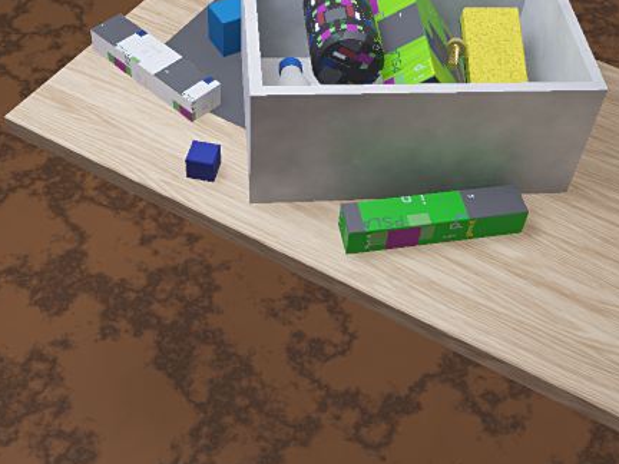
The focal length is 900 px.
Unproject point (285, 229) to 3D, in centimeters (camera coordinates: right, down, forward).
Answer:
(-2.6, -0.3, 101.3)

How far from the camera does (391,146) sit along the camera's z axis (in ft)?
3.206

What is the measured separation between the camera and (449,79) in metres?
0.999

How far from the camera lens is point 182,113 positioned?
1.111 m

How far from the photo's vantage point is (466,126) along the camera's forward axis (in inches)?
37.87

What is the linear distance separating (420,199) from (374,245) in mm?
73

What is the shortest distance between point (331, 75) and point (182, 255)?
1.228m

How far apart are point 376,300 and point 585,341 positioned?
22.5 centimetres

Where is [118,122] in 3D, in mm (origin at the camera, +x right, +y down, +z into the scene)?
(-231, -133, 1102)

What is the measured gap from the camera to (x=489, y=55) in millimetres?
1054

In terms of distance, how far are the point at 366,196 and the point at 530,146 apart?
19.7 centimetres

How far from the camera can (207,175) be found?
1041 millimetres

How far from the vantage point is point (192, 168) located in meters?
1.036

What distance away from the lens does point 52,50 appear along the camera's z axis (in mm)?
2531

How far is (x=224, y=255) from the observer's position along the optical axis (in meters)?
2.127

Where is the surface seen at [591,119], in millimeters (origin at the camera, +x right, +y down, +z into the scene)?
(311, -123, 969)
